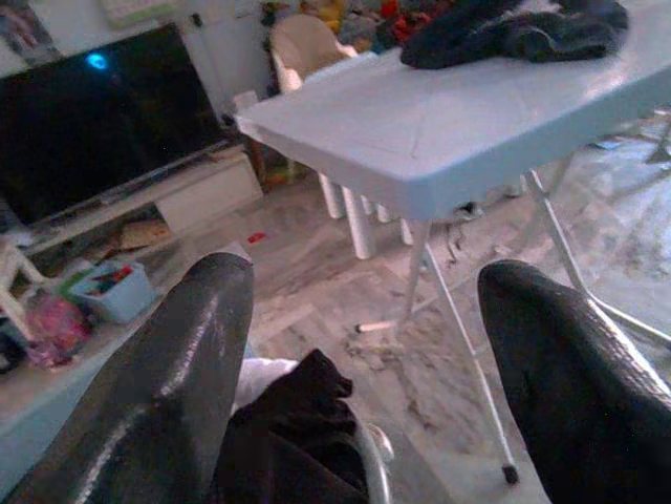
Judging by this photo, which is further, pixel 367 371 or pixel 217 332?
pixel 367 371

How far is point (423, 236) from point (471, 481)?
0.514 meters

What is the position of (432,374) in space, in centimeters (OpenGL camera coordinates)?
(24.6, -32.0, -110.1)

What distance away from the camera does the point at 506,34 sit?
0.645m

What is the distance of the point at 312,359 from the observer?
0.390 m

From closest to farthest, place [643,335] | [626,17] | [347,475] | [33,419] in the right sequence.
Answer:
[347,475], [33,419], [626,17], [643,335]

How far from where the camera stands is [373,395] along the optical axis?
109.8 cm

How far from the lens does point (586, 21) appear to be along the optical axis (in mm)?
601

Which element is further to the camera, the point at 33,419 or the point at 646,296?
the point at 646,296

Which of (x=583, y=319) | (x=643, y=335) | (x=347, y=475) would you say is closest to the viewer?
(x=583, y=319)

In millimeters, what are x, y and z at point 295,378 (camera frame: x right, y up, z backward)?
(-39, -116, -386)

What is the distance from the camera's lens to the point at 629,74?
0.463m

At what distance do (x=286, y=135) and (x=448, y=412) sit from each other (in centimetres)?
74.3

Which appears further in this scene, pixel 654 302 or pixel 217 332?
pixel 654 302

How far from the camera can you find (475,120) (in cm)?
46.6

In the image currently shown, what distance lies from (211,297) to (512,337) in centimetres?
6.0

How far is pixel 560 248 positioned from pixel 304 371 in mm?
846

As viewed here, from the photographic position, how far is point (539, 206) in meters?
1.011

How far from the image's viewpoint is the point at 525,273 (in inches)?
3.50

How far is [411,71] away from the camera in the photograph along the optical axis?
2.628 feet

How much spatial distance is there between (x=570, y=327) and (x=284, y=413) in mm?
332

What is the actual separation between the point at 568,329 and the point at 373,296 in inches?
53.33

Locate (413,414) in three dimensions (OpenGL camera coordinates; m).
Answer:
(0.183, -0.395, -1.024)
